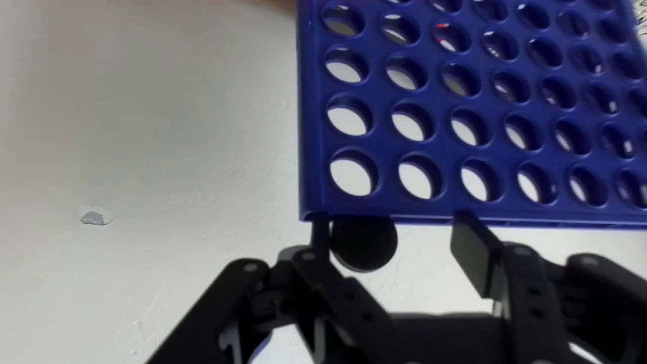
The camera sees the black chip seen at (364, 245) at a depth of 15.3 centimetres.
From the viewpoint of this photo, pixel (415, 338) is 8.2 centimetres away.
In this image, the depth of pixel (412, 336) is roughly 8.2 centimetres.
